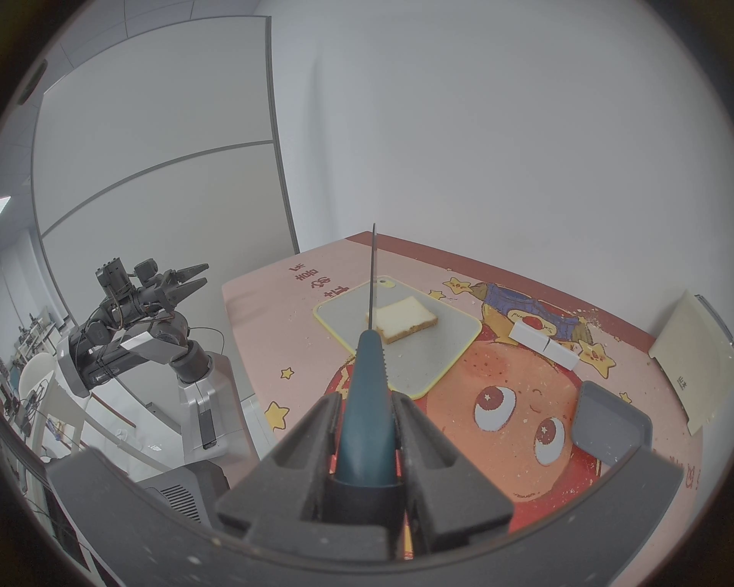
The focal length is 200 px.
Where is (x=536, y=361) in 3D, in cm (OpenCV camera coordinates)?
(24.9, 10.1, 22.7)

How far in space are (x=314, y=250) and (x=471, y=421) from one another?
63.9 cm

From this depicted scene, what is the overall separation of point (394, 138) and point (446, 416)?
71.9cm

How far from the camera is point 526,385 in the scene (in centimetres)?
20.1

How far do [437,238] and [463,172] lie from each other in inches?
8.38

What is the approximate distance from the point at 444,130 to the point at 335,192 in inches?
22.88

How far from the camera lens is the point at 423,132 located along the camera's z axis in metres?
0.452

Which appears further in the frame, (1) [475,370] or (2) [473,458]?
(1) [475,370]

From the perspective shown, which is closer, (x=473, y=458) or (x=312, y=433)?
(x=312, y=433)

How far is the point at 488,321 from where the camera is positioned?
1.019ft

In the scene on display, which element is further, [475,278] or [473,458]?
[475,278]

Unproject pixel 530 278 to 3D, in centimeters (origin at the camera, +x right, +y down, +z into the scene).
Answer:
(40.9, -3.8, 41.0)

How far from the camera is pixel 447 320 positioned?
32.1 centimetres

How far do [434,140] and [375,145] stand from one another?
0.759ft

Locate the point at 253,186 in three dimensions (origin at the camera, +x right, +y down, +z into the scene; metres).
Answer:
(-0.409, -0.382, 0.591)

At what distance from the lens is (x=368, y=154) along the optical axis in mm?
630

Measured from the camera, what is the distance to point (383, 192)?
666mm

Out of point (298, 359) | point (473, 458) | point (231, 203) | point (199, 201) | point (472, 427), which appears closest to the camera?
point (473, 458)

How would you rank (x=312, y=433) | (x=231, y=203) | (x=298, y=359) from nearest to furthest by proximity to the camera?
(x=312, y=433) → (x=298, y=359) → (x=231, y=203)

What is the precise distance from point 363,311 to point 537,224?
441mm

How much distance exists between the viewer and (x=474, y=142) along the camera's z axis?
0.373 m

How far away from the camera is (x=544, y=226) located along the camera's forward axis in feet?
1.118

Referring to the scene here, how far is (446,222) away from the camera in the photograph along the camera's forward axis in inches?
21.18
